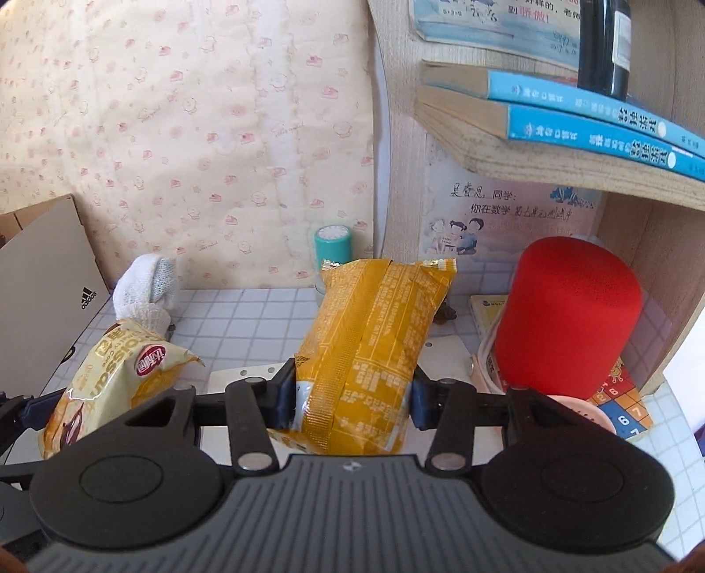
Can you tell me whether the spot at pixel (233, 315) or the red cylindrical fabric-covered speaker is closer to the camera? The red cylindrical fabric-covered speaker
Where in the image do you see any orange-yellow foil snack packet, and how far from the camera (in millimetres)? (374, 334), 116 mm
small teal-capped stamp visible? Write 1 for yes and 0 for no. 1
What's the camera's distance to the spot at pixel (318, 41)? About 154 mm
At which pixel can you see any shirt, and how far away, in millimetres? Not in view
